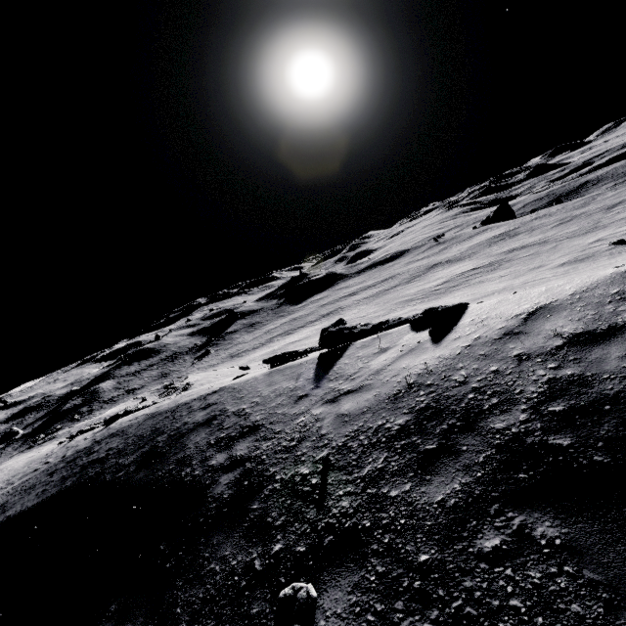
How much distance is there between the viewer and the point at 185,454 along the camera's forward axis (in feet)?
24.5

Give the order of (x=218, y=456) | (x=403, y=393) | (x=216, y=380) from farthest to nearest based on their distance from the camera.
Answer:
(x=216, y=380), (x=218, y=456), (x=403, y=393)

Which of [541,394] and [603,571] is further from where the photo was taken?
[541,394]

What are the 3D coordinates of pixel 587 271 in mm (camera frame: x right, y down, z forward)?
(23174, -3511, 26438)

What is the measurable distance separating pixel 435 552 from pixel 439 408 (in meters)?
1.76

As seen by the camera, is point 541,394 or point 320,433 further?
point 320,433

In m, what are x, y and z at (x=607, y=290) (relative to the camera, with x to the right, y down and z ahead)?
(4.01, -0.31, 4.25)

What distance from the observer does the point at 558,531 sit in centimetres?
232

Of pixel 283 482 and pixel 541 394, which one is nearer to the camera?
pixel 541 394

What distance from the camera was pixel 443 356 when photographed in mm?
5133

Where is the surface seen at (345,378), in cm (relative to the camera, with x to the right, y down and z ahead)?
(75, 149, 718)

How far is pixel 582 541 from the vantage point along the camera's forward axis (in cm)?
221

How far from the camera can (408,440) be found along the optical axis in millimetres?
3928

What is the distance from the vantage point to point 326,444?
190 inches

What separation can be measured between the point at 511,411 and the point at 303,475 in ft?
9.29

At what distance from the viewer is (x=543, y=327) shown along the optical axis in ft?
14.2

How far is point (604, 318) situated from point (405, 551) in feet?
11.8

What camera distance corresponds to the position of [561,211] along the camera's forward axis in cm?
7150

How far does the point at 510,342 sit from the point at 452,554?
2948mm

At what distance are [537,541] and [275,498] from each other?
10.4 ft

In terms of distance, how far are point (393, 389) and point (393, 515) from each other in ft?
7.06

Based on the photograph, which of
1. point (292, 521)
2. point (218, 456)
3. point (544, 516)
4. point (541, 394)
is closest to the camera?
point (544, 516)

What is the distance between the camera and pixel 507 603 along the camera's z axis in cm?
214
